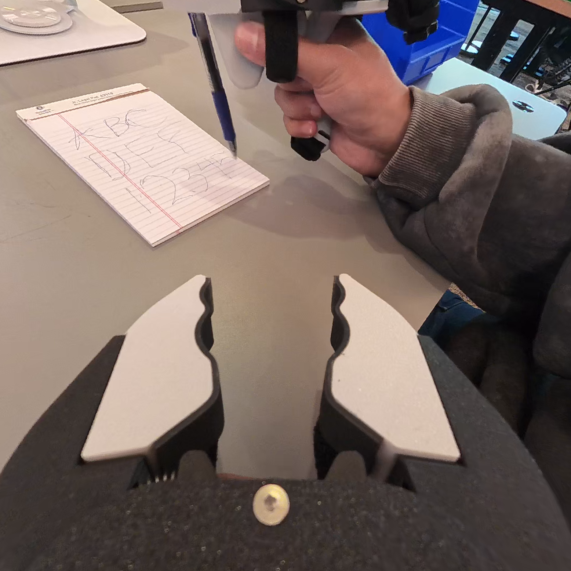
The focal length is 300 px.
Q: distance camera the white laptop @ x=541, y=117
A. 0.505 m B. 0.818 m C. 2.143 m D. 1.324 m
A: A.
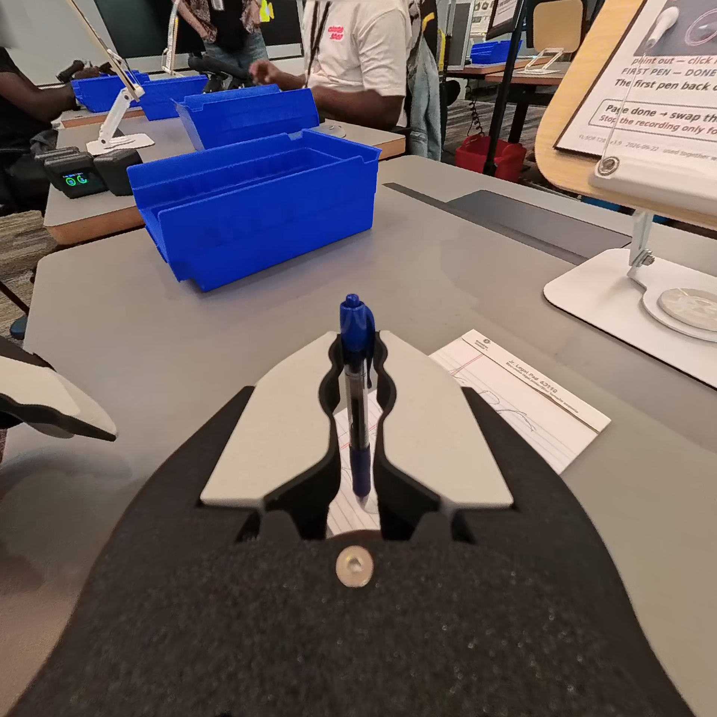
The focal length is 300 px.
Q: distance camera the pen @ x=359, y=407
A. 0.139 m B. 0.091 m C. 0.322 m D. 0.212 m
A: A.
